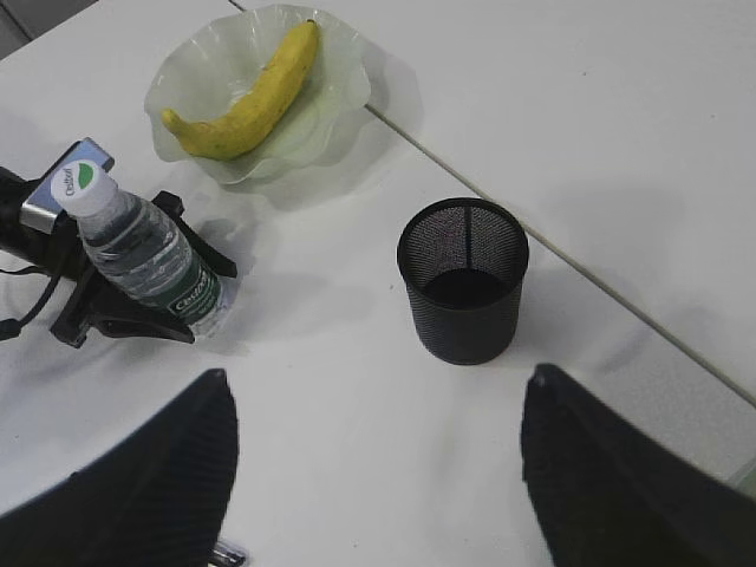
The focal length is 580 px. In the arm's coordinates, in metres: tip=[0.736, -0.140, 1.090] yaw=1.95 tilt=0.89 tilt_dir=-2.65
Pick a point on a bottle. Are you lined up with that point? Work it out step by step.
Bottle: at (132, 241)
Where the gripper would land if lowered straight down: (429, 497)
Error right in the picture ≈ -0.187 m
Error up in the picture ≈ 0.157 m
Picture right, in the arm's axes = (cos(yaw), sin(yaw)) = (cos(1.95), sin(1.95)) = (-0.370, 0.929)
Picture up, in the arm's axes = (-sin(yaw), cos(yaw)) = (-0.929, -0.370)
Move = error right × picture right + error up × picture up = -0.187 × (-0.370, 0.929) + 0.157 × (-0.929, -0.370) = (-0.077, -0.232) m
Target = tip + move = (0.736, -0.140) + (-0.077, -0.232) = (0.659, -0.372) m
Length of the move = √((-0.077)² + (-0.232)²) = 0.244 m
Lined up (within 0.02 m)? 0.244 ≥ 0.02, so no
